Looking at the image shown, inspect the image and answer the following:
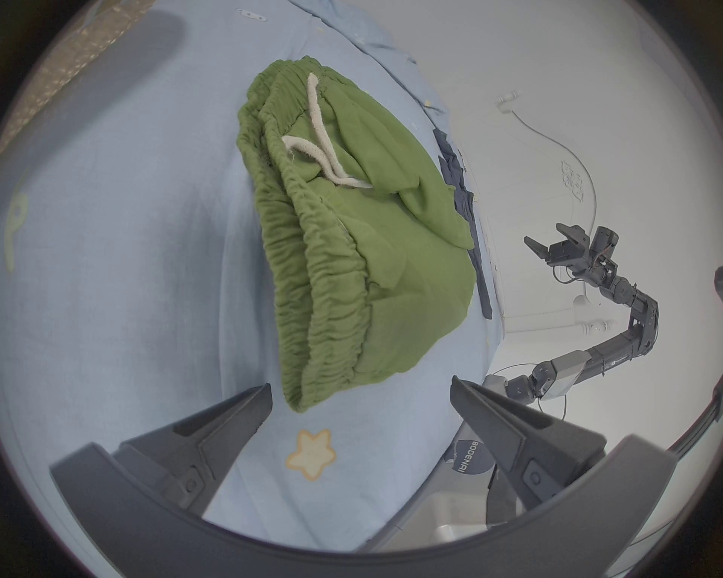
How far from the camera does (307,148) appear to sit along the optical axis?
10.2 cm

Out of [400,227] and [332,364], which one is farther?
[400,227]

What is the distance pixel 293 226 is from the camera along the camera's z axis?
8.1 centimetres

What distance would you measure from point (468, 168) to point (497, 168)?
0.17 metres

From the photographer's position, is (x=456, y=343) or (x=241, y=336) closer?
(x=241, y=336)

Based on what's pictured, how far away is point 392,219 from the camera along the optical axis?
20.0 centimetres

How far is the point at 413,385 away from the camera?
19.0cm

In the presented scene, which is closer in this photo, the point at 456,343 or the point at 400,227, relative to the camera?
the point at 400,227

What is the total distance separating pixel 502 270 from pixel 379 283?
1.03 meters

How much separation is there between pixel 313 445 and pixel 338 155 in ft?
0.64

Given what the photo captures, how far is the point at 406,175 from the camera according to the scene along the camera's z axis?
0.16 meters

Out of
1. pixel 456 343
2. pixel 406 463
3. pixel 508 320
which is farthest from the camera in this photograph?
pixel 508 320

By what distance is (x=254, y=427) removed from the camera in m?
0.07

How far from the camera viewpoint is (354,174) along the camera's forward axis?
141 mm

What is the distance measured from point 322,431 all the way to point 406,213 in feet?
0.76

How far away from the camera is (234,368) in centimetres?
8.0

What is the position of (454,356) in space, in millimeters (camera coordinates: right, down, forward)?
(152, 110, 292)

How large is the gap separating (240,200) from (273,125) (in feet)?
0.15

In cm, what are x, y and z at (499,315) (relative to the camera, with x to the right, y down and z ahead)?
(64.7, 12.2, 79.7)

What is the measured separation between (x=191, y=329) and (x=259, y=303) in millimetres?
36

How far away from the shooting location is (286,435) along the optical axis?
9.0 cm

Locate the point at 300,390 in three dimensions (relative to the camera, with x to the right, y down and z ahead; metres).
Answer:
(-0.029, 0.047, 0.083)

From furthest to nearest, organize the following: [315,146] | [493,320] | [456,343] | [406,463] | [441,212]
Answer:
1. [493,320]
2. [456,343]
3. [441,212]
4. [406,463]
5. [315,146]
